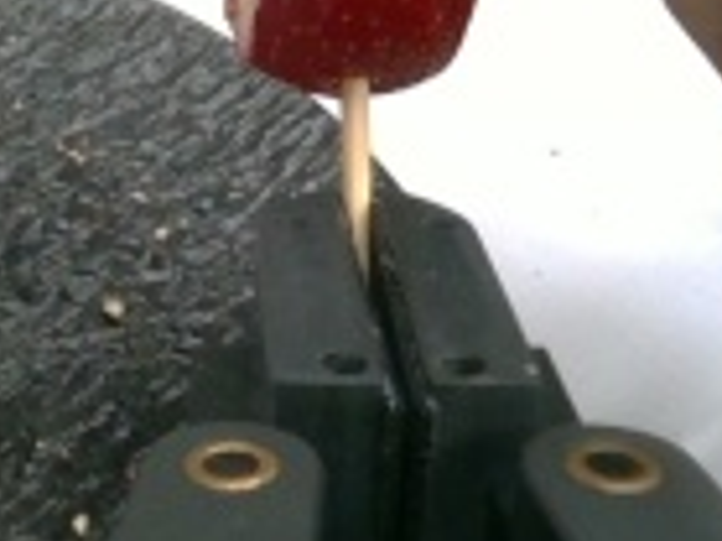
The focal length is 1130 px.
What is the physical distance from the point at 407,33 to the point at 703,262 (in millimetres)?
277

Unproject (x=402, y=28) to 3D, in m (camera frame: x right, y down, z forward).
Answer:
(0.003, -0.018, 0.086)

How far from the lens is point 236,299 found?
230 millimetres

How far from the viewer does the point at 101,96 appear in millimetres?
254

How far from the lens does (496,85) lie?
1.219 ft

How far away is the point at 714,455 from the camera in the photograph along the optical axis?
28.2cm

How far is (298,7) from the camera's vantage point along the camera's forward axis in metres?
0.09

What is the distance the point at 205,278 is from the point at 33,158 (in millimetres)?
45

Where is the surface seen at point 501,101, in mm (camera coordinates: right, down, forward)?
(43, -54, 365)

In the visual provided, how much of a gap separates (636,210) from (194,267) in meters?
0.17

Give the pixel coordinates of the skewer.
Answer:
(350,189)

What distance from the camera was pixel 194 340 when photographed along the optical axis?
0.22m

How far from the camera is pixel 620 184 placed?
1.179ft

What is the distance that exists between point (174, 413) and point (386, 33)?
13.0 cm

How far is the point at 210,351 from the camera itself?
218 millimetres
